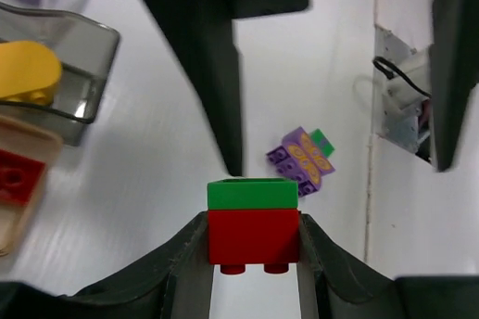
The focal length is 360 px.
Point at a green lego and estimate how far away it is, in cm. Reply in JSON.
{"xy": [252, 194], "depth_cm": 12.6}
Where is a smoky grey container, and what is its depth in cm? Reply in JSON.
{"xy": [83, 65], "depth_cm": 31.4}
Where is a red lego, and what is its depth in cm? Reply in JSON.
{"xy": [0, 172], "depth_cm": 24.0}
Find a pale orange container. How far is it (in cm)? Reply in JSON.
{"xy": [0, 222], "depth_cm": 24.9}
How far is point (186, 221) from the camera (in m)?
0.326
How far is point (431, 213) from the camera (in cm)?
52.2
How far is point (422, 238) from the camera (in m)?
0.496
